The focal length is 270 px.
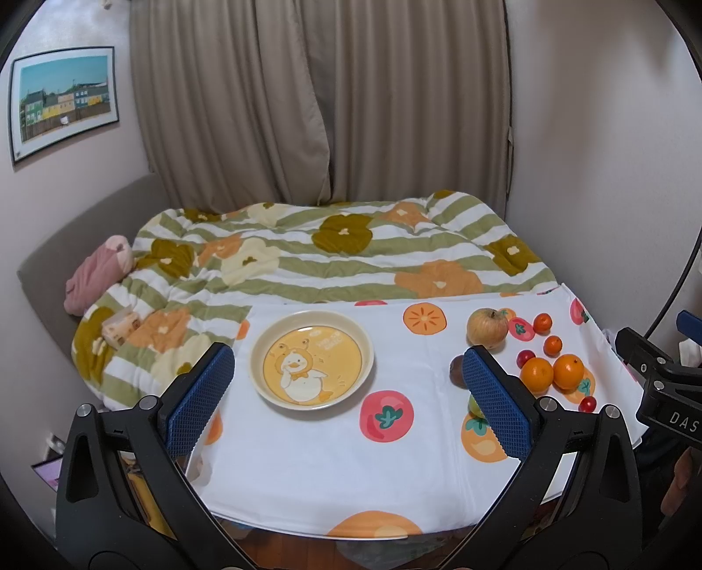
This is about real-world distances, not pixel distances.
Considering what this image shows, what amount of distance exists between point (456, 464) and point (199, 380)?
331mm

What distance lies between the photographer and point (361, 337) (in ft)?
1.412

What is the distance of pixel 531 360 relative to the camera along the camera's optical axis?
1.078 ft

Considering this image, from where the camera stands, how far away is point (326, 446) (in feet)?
0.980

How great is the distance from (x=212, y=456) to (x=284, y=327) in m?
0.258

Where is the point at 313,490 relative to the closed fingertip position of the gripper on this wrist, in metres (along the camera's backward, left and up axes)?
(-0.115, 0.044, -0.237)

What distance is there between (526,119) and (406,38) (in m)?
0.723

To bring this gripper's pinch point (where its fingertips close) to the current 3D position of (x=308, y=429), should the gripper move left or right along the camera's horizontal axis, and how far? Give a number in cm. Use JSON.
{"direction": "left", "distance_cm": 5.6}

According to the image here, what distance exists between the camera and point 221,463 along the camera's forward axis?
26.6 centimetres

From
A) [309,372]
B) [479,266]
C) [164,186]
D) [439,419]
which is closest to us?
[439,419]

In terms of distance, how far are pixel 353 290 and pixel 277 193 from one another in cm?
85.3

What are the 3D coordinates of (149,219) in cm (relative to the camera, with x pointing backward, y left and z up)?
(-117.7, 109.8, 26.6)

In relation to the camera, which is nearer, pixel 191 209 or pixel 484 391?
pixel 484 391

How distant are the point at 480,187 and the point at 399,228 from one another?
757 mm

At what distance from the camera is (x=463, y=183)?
55.77 inches

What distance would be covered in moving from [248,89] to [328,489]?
5.048 feet

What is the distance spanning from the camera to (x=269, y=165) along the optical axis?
4.445 ft

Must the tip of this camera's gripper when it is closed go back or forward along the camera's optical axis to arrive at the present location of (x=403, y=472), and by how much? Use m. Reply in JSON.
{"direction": "forward", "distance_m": 0.128}

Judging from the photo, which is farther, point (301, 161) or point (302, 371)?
point (301, 161)

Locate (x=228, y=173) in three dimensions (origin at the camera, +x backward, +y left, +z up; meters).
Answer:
(-1.376, 0.687, 0.540)

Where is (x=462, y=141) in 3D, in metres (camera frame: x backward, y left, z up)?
(-1.282, -0.624, 0.699)

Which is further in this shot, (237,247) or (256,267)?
(237,247)

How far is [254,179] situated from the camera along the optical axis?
4.443 ft

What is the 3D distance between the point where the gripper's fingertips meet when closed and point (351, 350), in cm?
31.3

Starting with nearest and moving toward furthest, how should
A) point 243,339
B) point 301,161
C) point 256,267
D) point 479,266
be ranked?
point 243,339
point 479,266
point 256,267
point 301,161

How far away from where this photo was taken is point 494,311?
40.1cm

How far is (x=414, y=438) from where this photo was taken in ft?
0.979
